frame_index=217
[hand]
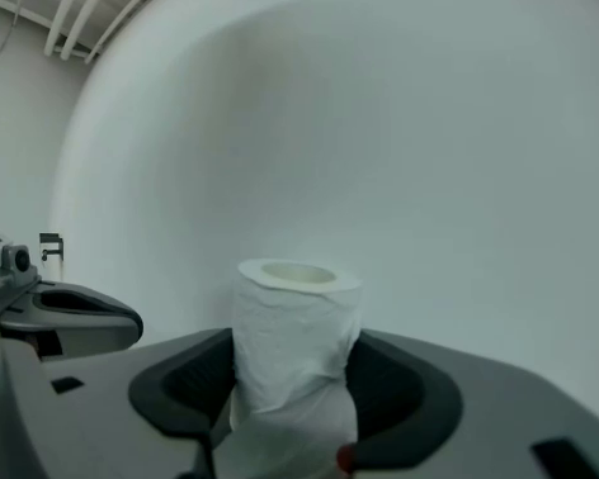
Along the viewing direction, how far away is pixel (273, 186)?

150 millimeters or so.

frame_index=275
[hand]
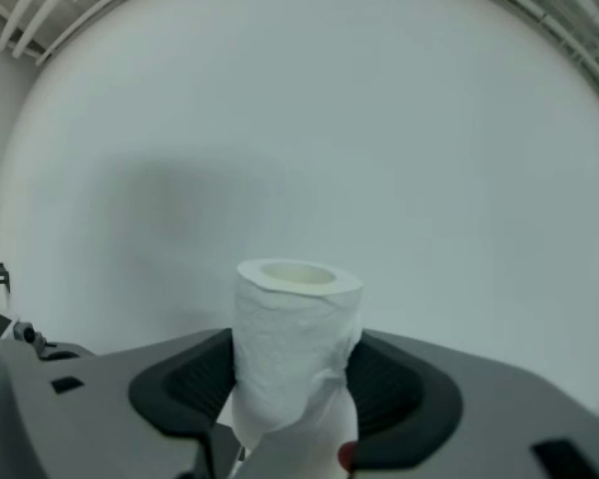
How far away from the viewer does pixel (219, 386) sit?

Its depth is about 71 millimeters.

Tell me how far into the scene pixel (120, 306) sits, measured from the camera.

The camera is 216 millimeters from pixel (120, 306).

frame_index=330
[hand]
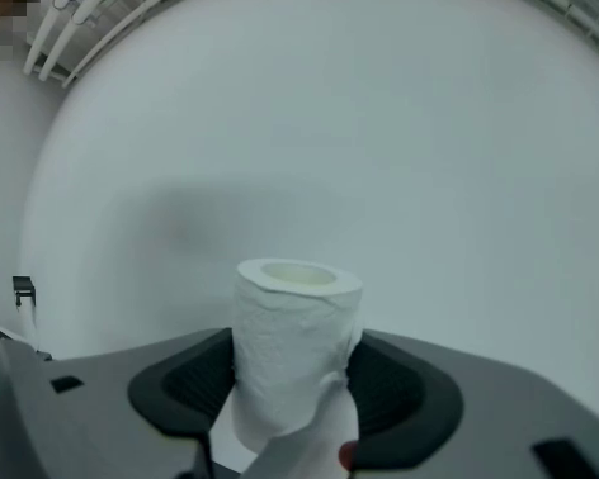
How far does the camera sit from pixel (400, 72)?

Maybe 186 millimeters.

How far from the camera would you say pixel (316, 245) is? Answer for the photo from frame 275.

Depth: 210 millimeters.

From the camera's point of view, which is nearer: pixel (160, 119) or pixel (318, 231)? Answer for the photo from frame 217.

Pixel (318, 231) is in front.

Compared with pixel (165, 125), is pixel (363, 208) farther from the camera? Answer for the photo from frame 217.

No.

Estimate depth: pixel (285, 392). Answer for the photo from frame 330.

Its depth is about 70 millimeters.

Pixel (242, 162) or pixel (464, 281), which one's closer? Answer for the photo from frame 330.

Pixel (464, 281) is closest.

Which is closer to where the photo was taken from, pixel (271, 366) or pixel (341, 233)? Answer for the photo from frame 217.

The closer one is pixel (271, 366).

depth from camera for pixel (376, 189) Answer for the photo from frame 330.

It's 179 millimeters away.

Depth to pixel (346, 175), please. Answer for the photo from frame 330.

The camera is 185 millimeters from pixel (346, 175).

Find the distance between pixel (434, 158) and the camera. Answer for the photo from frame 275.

Pixel (434, 158) sits about 208 millimeters away.

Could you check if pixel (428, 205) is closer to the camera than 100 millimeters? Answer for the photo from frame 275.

No.

